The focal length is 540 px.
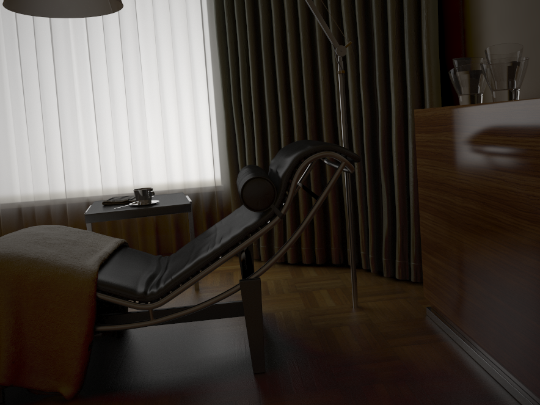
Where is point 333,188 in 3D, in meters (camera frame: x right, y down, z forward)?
(0.38, -0.08, 3.16)

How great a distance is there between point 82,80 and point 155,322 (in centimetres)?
219

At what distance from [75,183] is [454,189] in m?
2.61

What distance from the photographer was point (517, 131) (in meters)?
1.45

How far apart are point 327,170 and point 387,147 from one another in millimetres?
452

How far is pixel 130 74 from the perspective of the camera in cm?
357

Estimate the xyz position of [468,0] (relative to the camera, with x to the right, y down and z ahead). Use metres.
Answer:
(0.98, -1.00, 2.58)

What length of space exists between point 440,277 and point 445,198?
1.11 feet

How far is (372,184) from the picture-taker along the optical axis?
2938mm

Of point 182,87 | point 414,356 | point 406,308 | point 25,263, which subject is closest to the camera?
point 25,263

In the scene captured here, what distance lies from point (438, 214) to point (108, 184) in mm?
2348

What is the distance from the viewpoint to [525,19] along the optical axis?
83.2 inches

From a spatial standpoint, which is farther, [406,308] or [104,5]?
[406,308]

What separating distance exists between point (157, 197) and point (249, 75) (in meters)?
0.99

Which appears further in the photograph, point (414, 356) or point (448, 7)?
point (448, 7)

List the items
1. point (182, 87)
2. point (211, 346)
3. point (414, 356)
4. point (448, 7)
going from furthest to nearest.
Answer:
point (182, 87)
point (448, 7)
point (211, 346)
point (414, 356)

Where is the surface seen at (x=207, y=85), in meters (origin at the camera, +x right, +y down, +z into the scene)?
(-0.42, -0.79, 3.60)

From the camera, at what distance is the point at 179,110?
361 cm

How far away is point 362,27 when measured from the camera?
2.81m

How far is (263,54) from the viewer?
10.6 ft

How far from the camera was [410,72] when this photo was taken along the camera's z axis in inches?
104

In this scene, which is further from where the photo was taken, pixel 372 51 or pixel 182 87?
pixel 182 87

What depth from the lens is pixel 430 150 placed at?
2.11 meters
